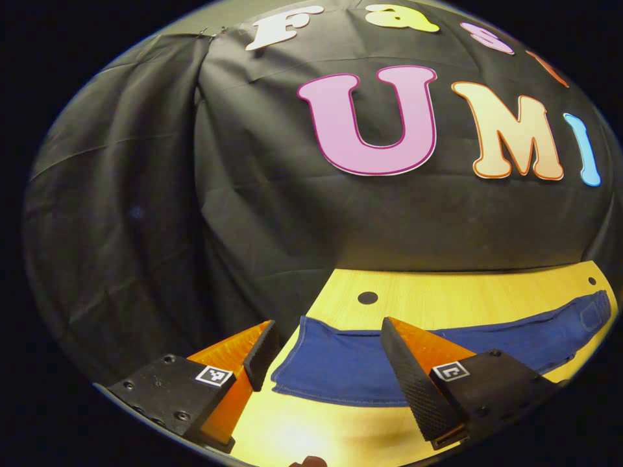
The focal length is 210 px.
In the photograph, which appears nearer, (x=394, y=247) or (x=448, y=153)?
(x=448, y=153)

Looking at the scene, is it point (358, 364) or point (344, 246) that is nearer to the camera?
point (358, 364)

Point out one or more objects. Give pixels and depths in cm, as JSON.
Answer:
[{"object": "table", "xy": [463, 292], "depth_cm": 37.2}, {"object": "jeans", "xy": [366, 363], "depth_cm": 27.3}]

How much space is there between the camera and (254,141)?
46.8cm

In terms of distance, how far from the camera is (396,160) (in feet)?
1.202

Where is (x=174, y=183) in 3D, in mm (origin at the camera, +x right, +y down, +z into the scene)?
(-447, -183, 549)

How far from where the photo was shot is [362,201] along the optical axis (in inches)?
17.75

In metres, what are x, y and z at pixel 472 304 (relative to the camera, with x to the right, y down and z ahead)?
(0.348, 0.177, 0.327)

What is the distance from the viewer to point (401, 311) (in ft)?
1.250

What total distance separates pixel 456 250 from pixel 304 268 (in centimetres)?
41.7

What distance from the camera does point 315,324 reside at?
1.260ft

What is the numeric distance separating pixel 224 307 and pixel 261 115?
776mm

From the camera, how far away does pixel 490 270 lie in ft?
1.277

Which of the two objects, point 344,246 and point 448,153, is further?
point 344,246

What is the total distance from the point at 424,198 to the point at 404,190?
4.8cm

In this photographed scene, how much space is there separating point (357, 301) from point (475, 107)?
1.792 feet

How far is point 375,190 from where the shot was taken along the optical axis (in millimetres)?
429

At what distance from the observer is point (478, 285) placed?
37.3cm
